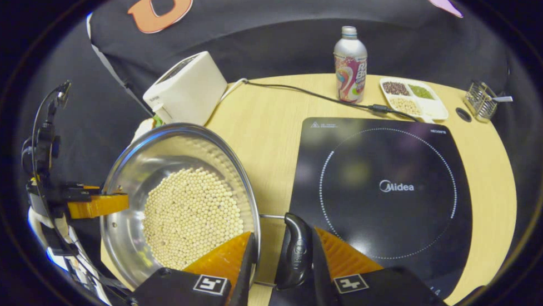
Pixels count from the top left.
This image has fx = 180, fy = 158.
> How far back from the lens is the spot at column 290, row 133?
36.0 centimeters
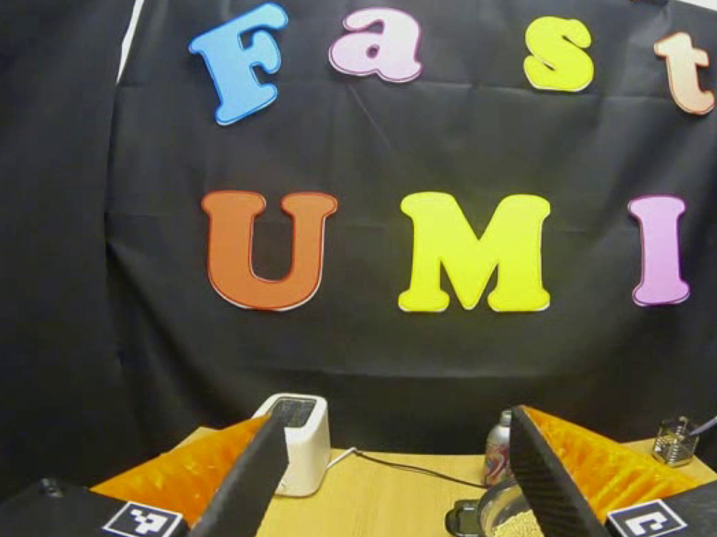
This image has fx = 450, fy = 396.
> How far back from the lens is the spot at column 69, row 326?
80.9 centimeters
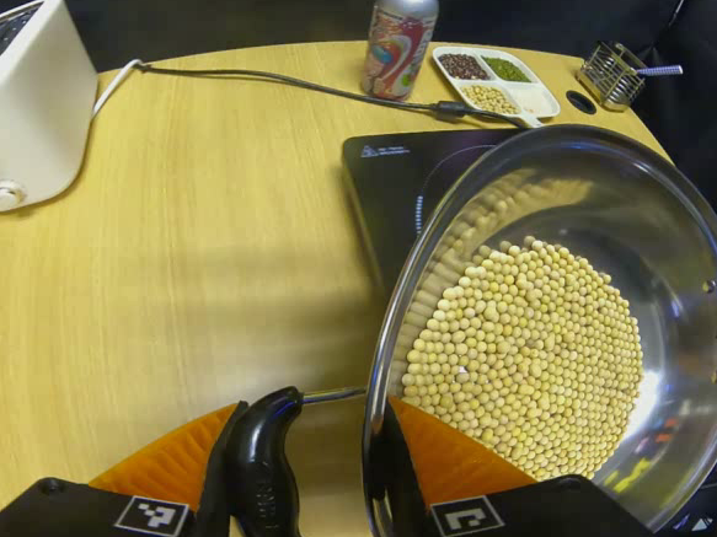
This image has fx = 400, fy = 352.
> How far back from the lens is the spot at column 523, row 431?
18.6 centimeters
